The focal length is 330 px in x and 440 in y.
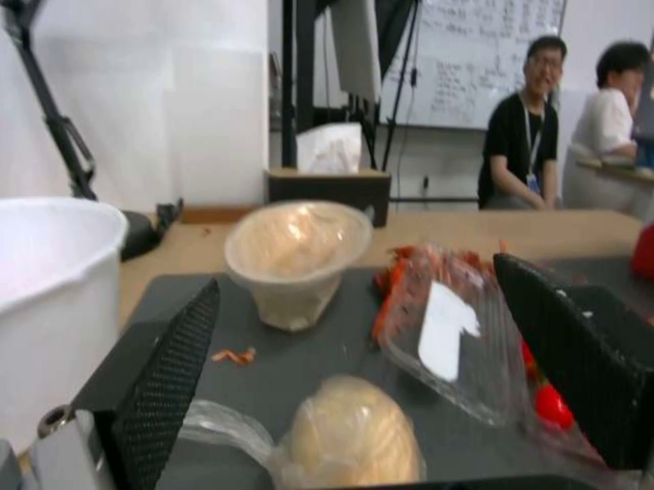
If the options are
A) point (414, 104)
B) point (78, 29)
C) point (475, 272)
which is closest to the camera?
point (475, 272)

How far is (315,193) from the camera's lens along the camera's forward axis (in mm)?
578

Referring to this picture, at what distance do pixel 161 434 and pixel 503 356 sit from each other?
0.284m

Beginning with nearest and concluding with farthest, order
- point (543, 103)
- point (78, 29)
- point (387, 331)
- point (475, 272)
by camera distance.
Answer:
point (387, 331)
point (475, 272)
point (78, 29)
point (543, 103)

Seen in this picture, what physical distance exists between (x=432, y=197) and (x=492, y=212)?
86.18 inches

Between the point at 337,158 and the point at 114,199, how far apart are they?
0.425m

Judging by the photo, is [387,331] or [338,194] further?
[338,194]

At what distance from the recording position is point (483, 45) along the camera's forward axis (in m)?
2.437

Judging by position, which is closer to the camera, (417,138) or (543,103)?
(543,103)

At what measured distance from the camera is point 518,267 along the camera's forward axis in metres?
0.105

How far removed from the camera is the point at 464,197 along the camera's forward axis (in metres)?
2.952

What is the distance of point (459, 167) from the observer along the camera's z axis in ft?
9.391

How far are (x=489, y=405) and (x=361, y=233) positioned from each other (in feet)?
0.681

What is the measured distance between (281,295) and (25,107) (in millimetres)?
576

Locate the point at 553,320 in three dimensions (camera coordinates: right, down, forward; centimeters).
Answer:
(6.2, 1.4, 8.9)

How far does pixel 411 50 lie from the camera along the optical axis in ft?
7.739

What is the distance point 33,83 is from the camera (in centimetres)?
47.6

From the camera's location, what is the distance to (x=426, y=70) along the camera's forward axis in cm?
241.5

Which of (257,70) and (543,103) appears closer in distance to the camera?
(257,70)

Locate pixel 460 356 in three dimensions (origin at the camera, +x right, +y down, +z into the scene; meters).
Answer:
(0.117, 0.070, 0.286)

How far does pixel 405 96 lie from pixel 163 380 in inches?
102.47

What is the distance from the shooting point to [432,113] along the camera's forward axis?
8.257 feet

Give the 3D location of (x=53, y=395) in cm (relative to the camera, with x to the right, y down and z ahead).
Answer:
(-18.4, 7.4, 22.2)
